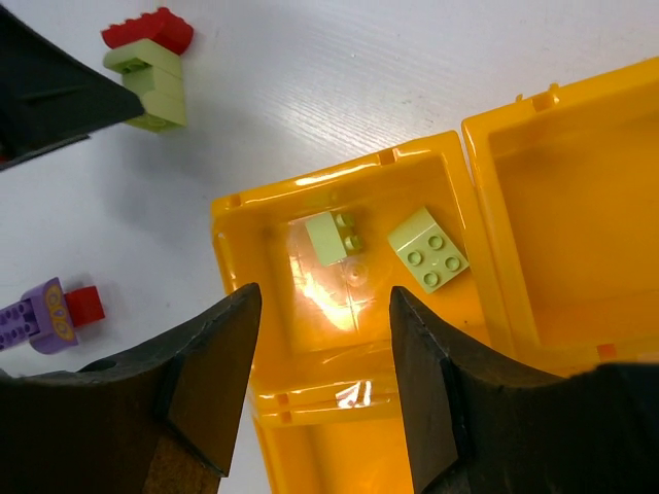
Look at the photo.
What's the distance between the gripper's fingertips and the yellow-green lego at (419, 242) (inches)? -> 4.5 inches
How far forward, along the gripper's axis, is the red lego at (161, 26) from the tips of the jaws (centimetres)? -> 22.8 centimetres
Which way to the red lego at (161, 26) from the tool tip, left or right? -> Left
